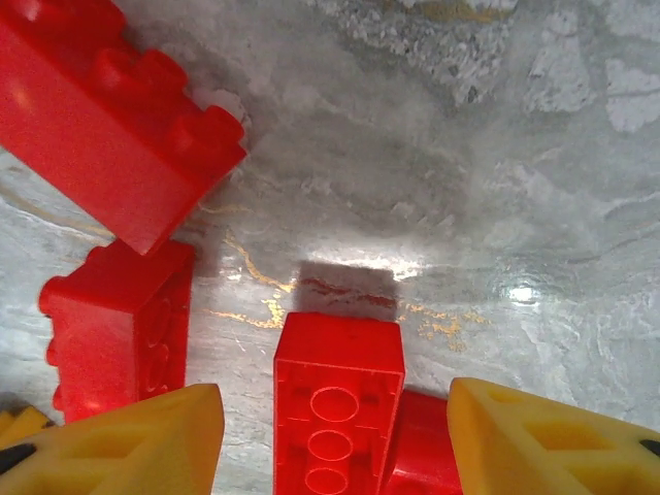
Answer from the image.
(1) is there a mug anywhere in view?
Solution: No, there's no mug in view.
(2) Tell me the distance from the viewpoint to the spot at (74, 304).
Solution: About 3.3 in
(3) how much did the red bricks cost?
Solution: Can't tell from the photo
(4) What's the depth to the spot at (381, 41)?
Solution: About 3.4 in
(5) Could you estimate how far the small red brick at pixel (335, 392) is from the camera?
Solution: About 4.1 in
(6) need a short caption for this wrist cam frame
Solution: Red toy bricks near yellow gripper fingers
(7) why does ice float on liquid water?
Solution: Ice is less dense than liquid water, so it floats.
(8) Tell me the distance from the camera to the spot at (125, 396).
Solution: About 3.7 in
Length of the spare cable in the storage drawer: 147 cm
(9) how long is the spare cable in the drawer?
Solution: The spare cable is 147 cm long.
